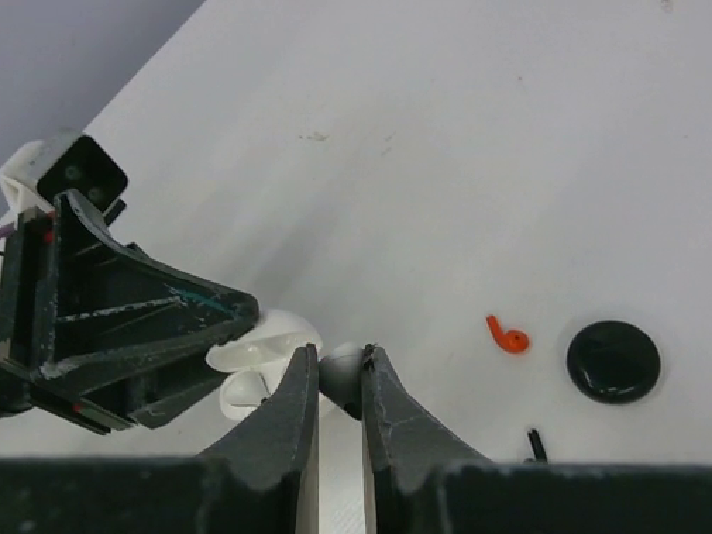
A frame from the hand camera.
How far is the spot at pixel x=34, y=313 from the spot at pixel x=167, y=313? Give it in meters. roughly 0.052 m
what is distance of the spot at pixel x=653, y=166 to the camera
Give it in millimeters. roughly 375 mm
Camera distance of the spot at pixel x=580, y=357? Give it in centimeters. roughly 31.4 cm
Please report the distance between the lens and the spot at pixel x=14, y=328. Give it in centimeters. roughly 20.8 cm
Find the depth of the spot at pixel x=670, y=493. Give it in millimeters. roughly 33 mm
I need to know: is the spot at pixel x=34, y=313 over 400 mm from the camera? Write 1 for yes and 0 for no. 0
